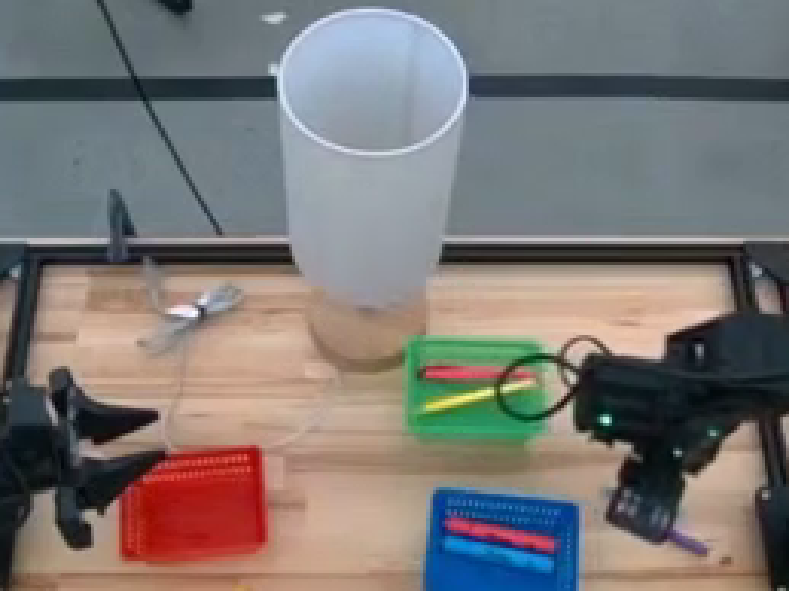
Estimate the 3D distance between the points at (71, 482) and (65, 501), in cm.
1.9
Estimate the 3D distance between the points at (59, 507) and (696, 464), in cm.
55.0
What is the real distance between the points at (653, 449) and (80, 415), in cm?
52.5
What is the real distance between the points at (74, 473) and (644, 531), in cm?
50.0
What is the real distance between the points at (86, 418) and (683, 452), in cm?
54.1
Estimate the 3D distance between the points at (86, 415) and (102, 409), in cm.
1.5
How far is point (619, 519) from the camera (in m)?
0.83
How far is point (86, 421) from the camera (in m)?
0.92
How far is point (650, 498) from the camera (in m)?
0.84
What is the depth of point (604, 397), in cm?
75.6
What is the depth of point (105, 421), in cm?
92.1
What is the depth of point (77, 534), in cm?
83.8
